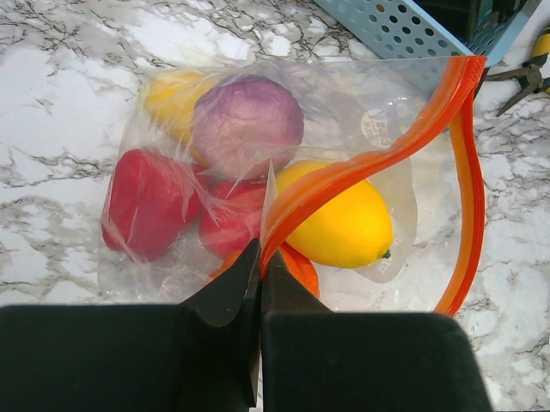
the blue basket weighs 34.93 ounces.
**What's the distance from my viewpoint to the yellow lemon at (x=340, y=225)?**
about 20.9 cm

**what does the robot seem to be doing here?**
handling a zip bag of produce-like items

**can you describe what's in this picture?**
a clear plastic bag with an orange zip edge lies on a white and grey marbled surface, with red, yellow, purple and orange produce-like items in it. a dark gripper is at the bottom by the bag's opening. part of a blue basket with holes and a tool with yellow and black handles show at the top right.

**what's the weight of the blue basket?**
the blue basket weighs 34.93 ounces.

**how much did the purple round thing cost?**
i can't tell its price from the photo.

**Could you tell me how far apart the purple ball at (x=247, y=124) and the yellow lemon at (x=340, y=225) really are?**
about 9.3 cm

